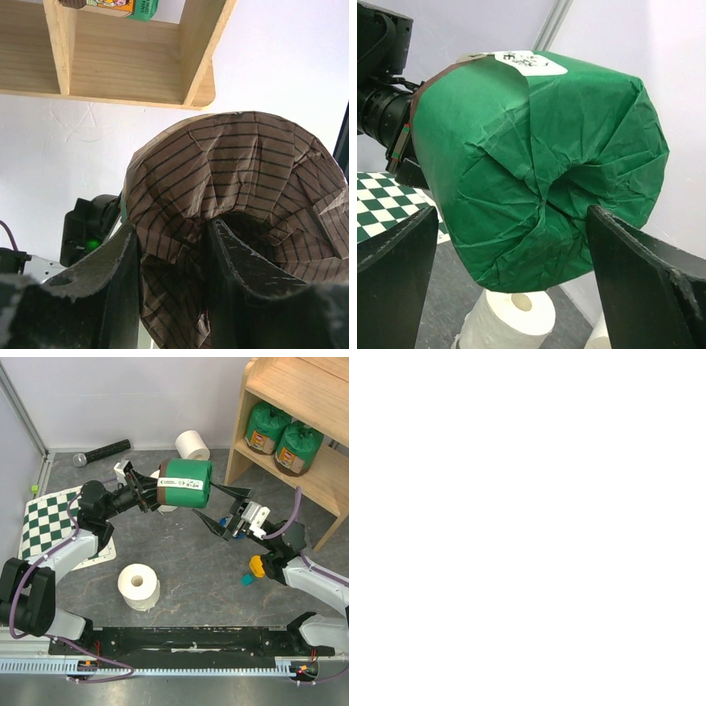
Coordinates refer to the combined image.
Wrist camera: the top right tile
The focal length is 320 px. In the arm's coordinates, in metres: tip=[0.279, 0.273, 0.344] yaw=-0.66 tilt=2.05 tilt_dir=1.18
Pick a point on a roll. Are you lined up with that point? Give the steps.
Roll: at (535, 160)
Where the gripper would land if lowered vertically: (512, 211)
Offset right in the picture ~ -0.005 m (measured parallel to the ground, though from here the point appears right of the landing spot)
Offset up in the picture ~ -0.021 m (measured parallel to the ground, though from here the point appears above the landing spot)
Picture right, in the arm's axes = (cos(yaw), sin(yaw)) = (cos(-0.66), sin(-0.66)) = (0.790, -0.613)
Picture up, in the arm's axes = (-sin(yaw), cos(yaw)) = (0.613, 0.790)
Move = offset right * picture right + offset up * picture up = -0.005 * (0.790, -0.613) + (-0.021) * (0.613, 0.790) = (-0.017, -0.014) m
Goal = tip + move = (0.279, 0.273) + (-0.017, -0.014) = (0.262, 0.259) m
Distance to move = sqrt((-0.017)**2 + (-0.014)**2) = 0.022 m
Lined up (within 0.02 m)? 0.022 >= 0.02, so no
